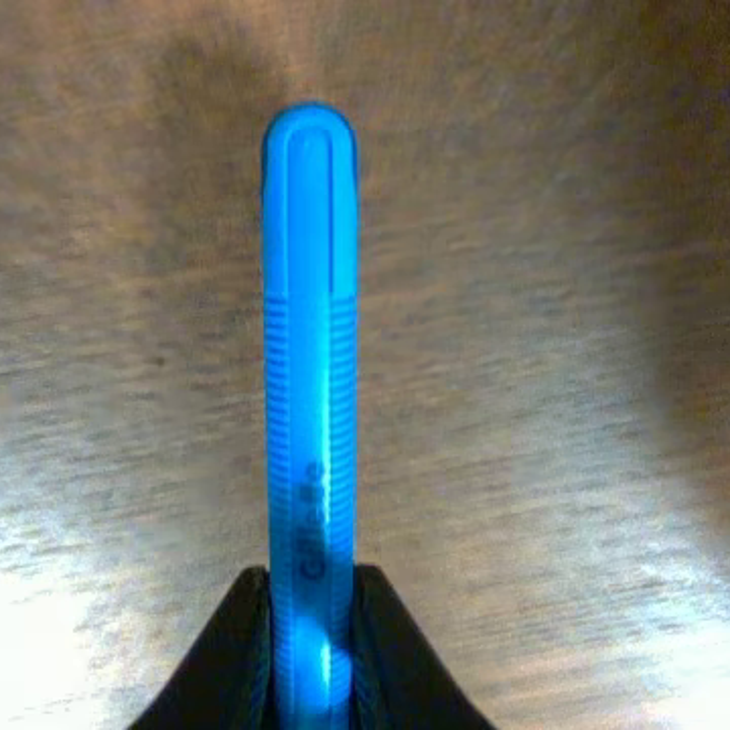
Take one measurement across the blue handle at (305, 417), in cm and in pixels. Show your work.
True size ~ 1.1 cm
Endpoints: (268, 417), (355, 417)
Apparent size = 355 - 268 = 87 px
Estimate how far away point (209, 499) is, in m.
0.103
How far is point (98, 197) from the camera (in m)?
0.087
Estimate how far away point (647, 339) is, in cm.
9.4
